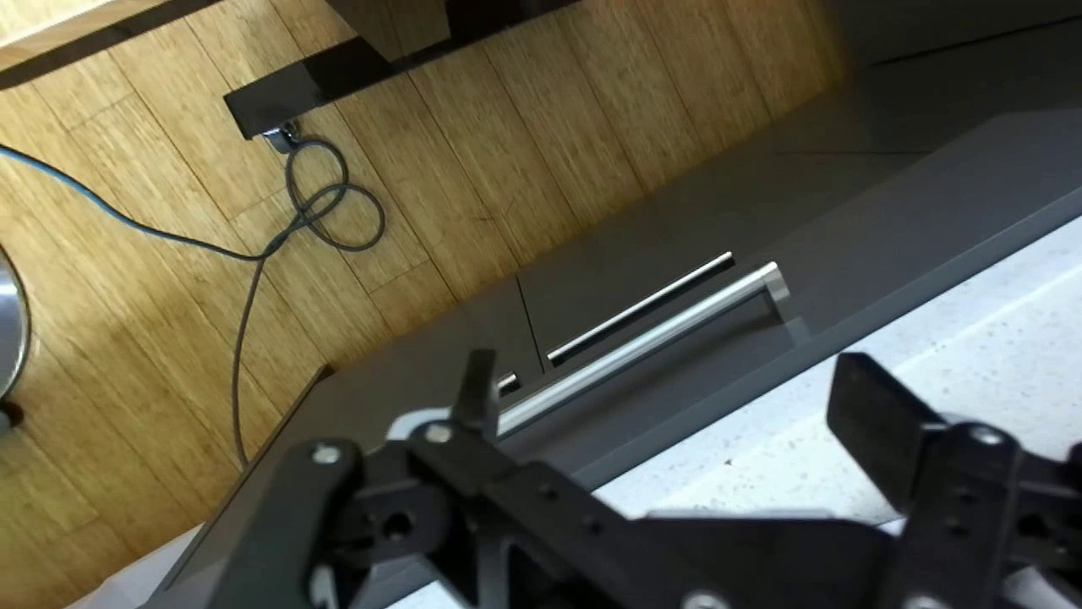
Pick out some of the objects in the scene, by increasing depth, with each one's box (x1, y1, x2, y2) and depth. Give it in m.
dark gray drawer cabinet: [505, 110, 1082, 487]; 0.373 m
dark gray drawer cabinet: [753, 19, 1082, 152]; 0.694 m
dark gray drawer cabinet: [520, 151, 921, 370]; 0.723 m
dark gray drawer cabinet: [166, 277, 541, 584]; 0.806 m
round metal trash can: [0, 248, 30, 432]; 1.117 m
black cable: [0, 138, 385, 467]; 1.121 m

